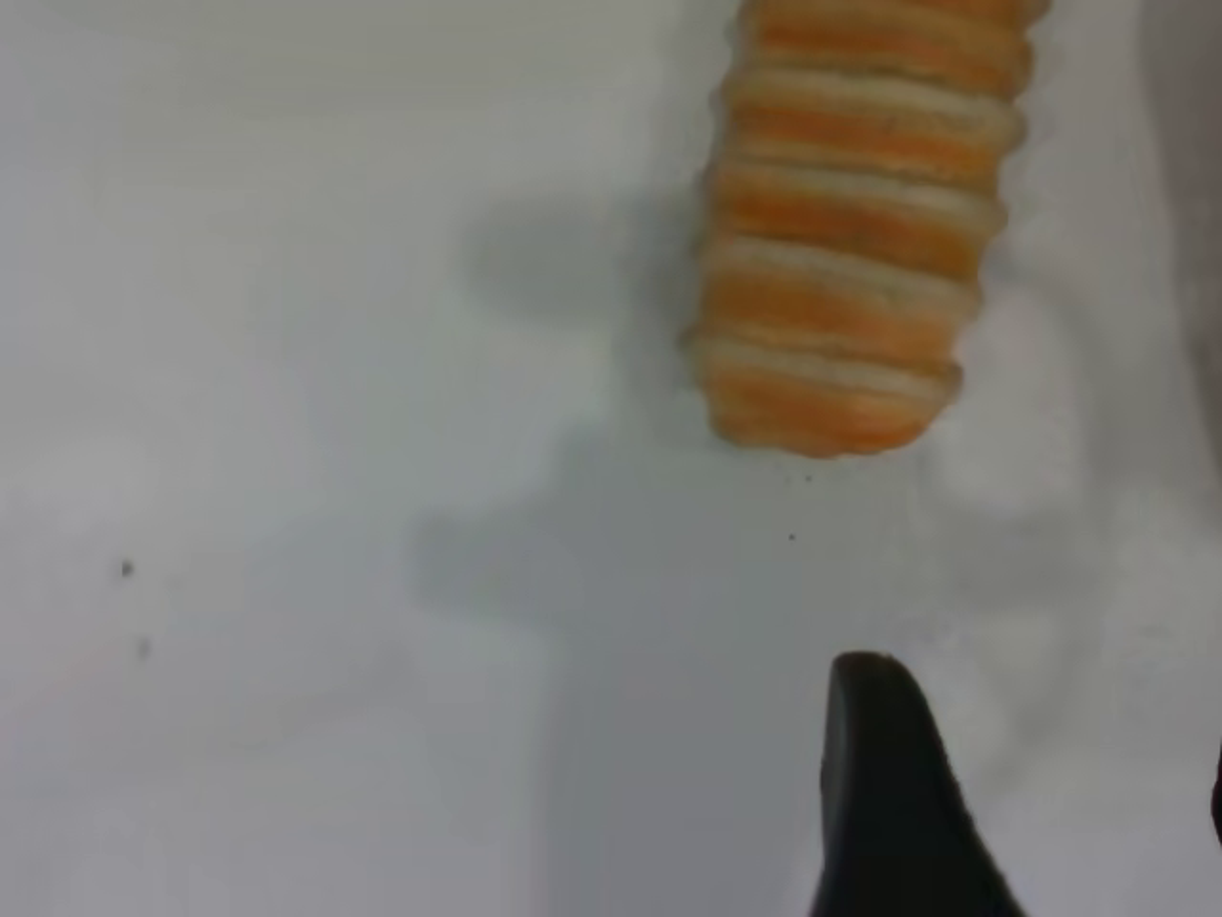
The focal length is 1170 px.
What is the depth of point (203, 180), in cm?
29.1
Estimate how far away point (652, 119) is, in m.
0.285
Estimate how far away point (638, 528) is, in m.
0.294
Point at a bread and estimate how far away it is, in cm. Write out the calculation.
Location: (875, 123)
Opposite edges: (708, 193), (993, 238)
Size in the image = √((993 − 708)² + (238 − 193)²) = 289 px
Real size ≈ 6.3 cm
Depth = focal length × real size / size in the image = 1170 × 6.3 / 289 = 25.5 cm
